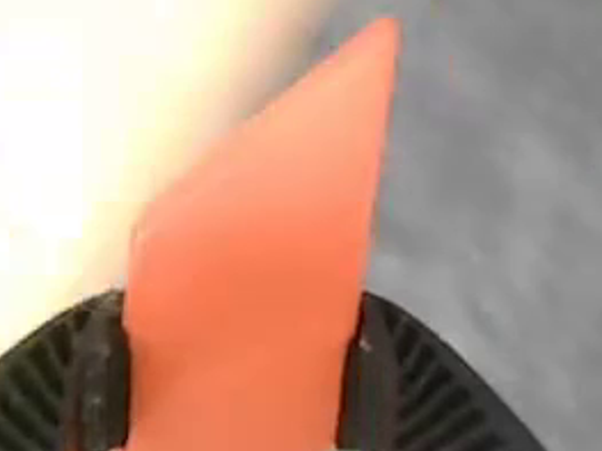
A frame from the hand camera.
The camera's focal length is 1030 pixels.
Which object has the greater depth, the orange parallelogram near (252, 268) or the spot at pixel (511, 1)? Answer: Farther: the spot at pixel (511, 1)
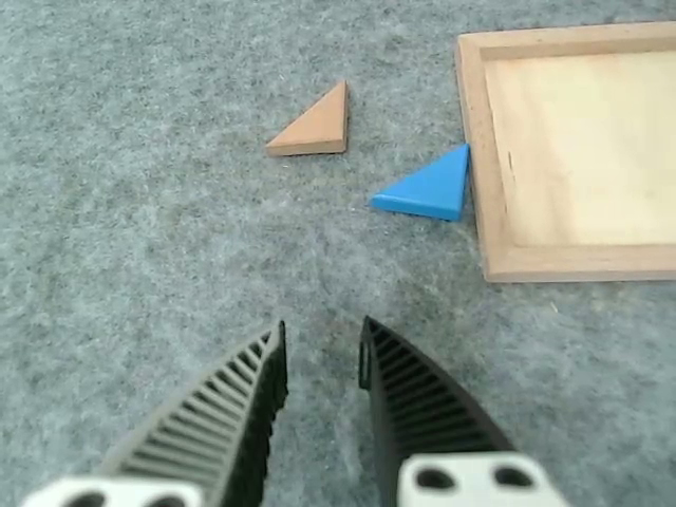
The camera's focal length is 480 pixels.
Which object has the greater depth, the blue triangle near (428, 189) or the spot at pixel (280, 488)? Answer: Farther: the blue triangle near (428, 189)
